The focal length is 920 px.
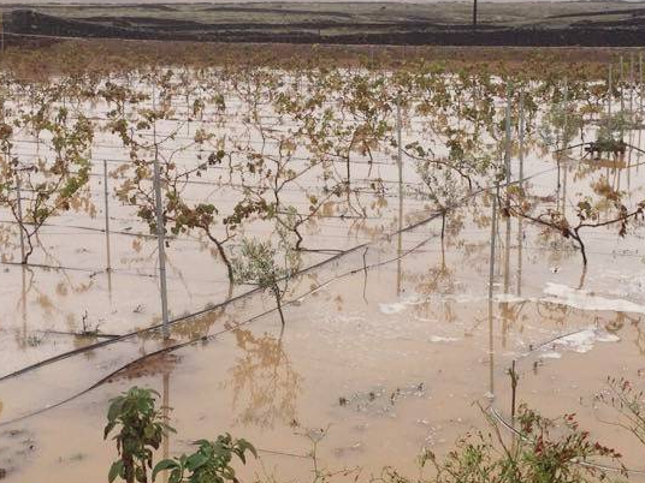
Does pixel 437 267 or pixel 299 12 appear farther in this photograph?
pixel 299 12

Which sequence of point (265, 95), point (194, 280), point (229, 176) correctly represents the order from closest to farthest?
point (194, 280) → point (229, 176) → point (265, 95)

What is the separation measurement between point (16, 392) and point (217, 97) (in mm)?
14420

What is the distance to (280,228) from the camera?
1064cm

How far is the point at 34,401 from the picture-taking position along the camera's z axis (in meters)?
6.50

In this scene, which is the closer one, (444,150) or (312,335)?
(312,335)

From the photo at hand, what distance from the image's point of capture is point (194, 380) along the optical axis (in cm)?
685

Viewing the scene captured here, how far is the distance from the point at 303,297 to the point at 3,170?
24.0ft

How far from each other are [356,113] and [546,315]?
39.0 ft

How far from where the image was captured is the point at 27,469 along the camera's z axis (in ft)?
18.5

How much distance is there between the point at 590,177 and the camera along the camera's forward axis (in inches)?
550

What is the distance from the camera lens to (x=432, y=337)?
24.9 ft

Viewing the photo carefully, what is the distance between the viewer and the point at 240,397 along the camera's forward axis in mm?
6596

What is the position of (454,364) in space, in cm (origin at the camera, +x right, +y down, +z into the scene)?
(100, 92, 703)

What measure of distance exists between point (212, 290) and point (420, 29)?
36.7 metres

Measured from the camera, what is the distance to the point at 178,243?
10.5 metres

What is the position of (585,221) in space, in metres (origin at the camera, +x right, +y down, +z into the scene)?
(3.17, -0.24, 11.02)

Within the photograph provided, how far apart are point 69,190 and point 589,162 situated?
9059 mm

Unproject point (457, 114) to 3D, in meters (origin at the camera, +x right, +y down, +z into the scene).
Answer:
(2.88, -2.70, 19.27)

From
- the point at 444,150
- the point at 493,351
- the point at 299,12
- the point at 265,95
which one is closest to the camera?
the point at 493,351

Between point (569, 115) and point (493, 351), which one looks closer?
point (493, 351)

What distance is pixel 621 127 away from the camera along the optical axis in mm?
15891

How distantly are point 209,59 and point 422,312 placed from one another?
26.3m
